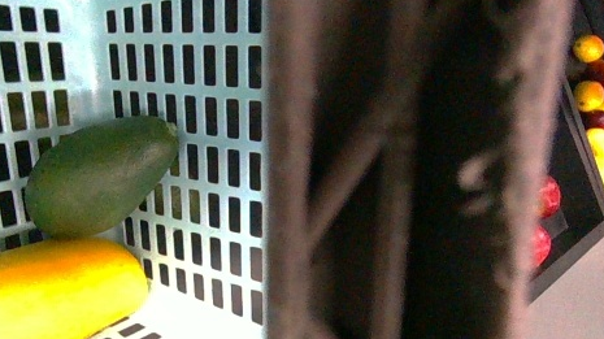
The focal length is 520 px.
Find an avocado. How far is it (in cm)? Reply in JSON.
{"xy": [100, 174], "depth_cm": 27.0}
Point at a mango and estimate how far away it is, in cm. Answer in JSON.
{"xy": [42, 299], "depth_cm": 26.3}
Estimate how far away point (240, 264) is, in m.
0.283
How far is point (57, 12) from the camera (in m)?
0.288
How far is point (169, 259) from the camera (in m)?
0.318
